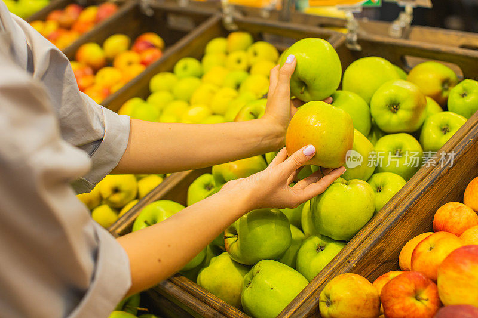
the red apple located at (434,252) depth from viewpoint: 74 cm
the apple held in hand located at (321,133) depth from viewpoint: 82 cm
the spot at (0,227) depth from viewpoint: 54 cm
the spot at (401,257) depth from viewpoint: 81 cm
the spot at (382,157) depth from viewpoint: 94 cm
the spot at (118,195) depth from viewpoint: 110 cm
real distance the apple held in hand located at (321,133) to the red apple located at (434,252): 20 cm
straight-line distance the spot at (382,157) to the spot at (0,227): 57 cm
